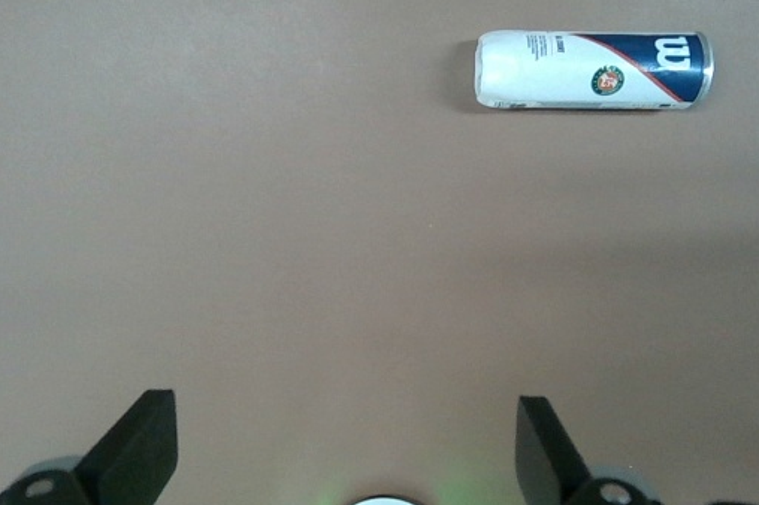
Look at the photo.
Need to know how long the can near column 592, row 70 is before moving on. Give it in millimeters.
=> Approx. 220mm.
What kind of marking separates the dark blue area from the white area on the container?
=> A thin red diagonal stripe runs between the two areas.
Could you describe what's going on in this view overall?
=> A cylindrical container lies on its side on a plain brownish surface, toward the upper right. Two black gripper fingers reach in from the bottom corners, and they aren't holding anything. The rest of the surface is mostly bare.
check: width of the can near column 592, row 70 < 50mm? (Y/N)
=> N.
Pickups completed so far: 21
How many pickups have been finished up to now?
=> 21 pickups
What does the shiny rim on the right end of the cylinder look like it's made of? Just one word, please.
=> Metal
